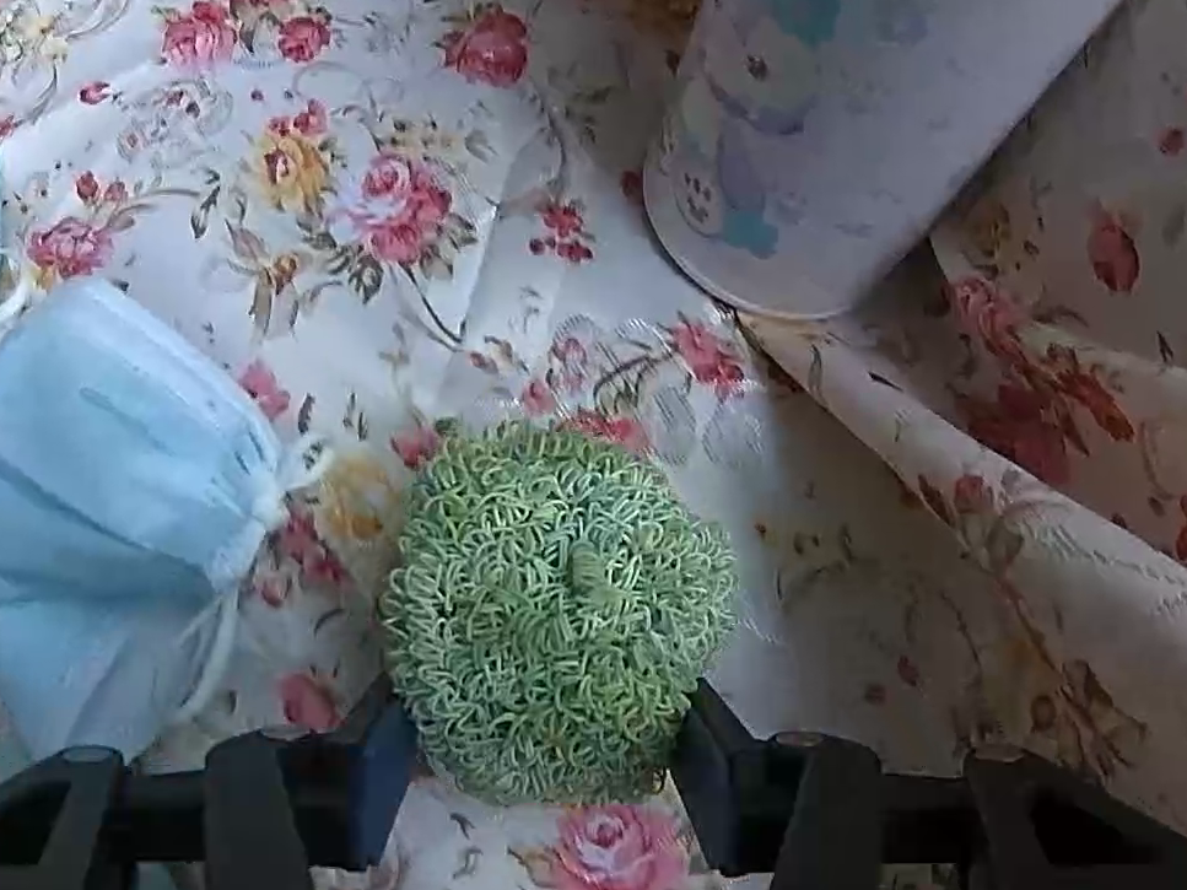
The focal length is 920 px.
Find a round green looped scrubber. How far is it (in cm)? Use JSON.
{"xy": [562, 625], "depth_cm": 11.9}
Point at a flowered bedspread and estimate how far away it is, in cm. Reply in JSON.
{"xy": [305, 36], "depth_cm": 22.8}
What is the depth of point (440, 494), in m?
0.127
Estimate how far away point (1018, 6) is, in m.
0.103
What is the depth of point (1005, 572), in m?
0.120
